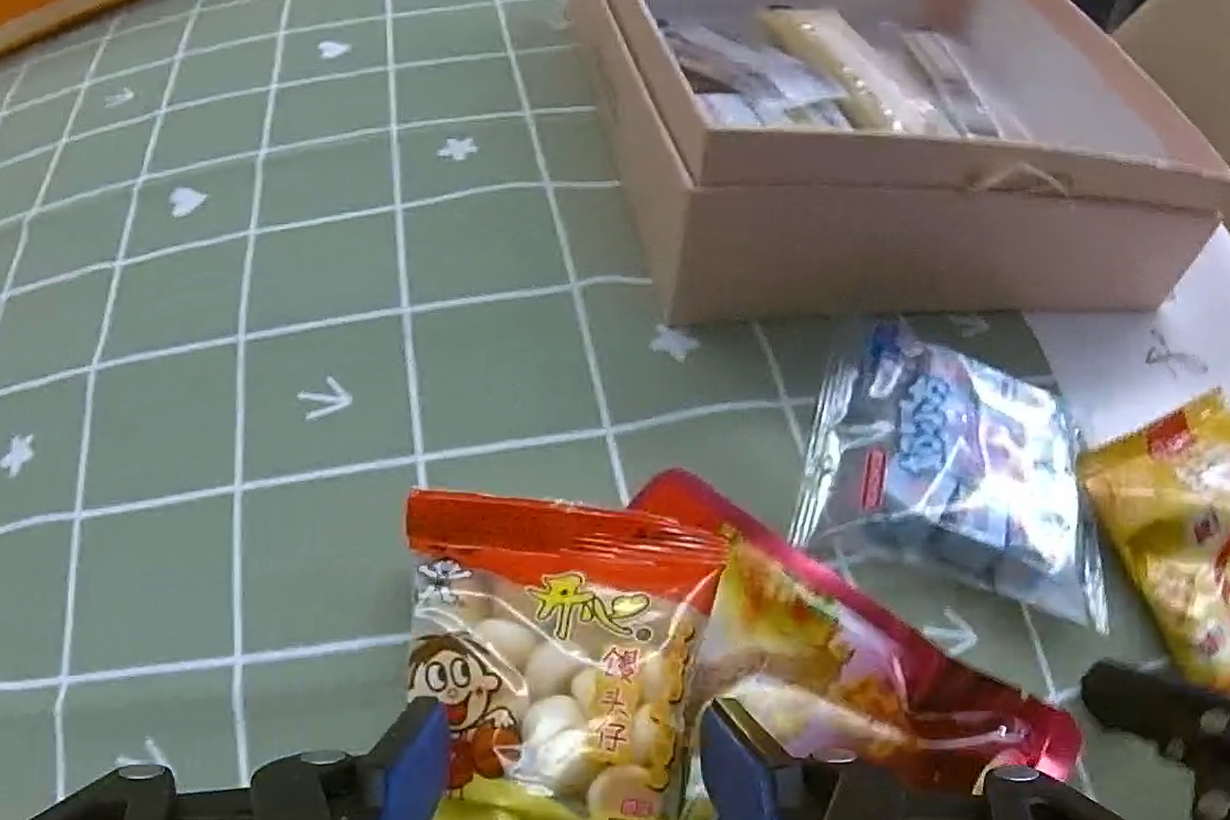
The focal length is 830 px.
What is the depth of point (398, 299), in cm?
23.8
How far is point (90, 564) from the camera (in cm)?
19.6
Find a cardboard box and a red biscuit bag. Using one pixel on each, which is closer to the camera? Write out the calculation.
Cardboard box: pixel (752, 221), depth: about 19.9 cm
Red biscuit bag: pixel (556, 621), depth: about 16.9 cm
Depths: 16.9 < 19.9
Closer to the camera: red biscuit bag
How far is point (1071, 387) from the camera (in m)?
0.231
